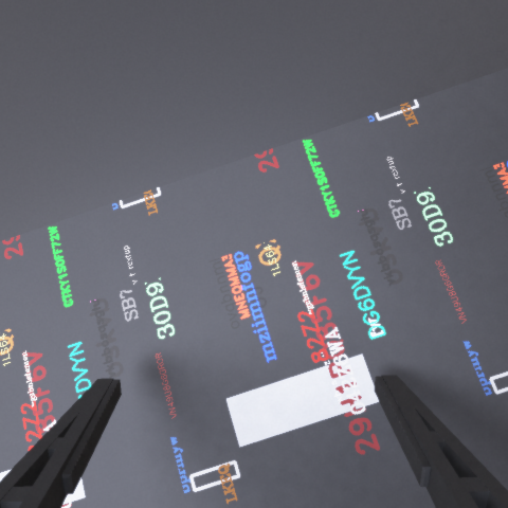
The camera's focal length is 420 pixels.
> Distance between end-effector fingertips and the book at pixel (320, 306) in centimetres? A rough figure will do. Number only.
3
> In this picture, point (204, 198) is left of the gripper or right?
left
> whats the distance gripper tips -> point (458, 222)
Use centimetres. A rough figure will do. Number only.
8
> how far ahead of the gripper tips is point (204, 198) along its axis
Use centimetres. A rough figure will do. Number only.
4
